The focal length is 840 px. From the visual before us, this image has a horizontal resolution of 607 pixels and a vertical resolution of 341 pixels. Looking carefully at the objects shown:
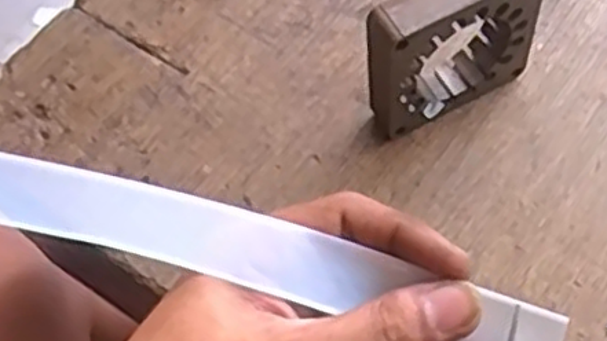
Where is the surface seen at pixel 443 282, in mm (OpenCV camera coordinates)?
(47, 38, 278)

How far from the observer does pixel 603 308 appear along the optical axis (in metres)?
0.33

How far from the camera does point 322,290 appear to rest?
0.29 m

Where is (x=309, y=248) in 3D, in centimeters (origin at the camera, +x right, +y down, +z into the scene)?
(0.2, 2.7, 29.0)

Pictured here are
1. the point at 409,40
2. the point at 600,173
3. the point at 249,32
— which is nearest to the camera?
the point at 409,40

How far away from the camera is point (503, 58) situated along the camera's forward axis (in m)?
0.37

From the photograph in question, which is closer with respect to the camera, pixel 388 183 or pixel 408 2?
pixel 408 2

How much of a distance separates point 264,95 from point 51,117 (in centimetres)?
9.6

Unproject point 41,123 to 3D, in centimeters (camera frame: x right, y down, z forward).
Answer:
(-11.6, -2.1, 40.6)

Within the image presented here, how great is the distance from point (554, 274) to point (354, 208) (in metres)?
0.11

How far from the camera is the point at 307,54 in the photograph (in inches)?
16.17

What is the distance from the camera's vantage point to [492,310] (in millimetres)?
277

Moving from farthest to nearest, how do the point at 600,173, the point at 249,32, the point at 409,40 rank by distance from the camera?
the point at 249,32
the point at 600,173
the point at 409,40

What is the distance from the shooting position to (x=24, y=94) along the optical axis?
41.3cm

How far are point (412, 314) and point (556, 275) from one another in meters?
0.10

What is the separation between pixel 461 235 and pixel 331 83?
9.8 cm

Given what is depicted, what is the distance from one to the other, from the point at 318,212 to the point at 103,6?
0.648ft

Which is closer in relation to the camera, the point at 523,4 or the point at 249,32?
the point at 523,4

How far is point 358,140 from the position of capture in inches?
15.21

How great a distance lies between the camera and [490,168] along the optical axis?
14.68 inches

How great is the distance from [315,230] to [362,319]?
3.9 cm

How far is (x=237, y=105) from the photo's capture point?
1.310 ft
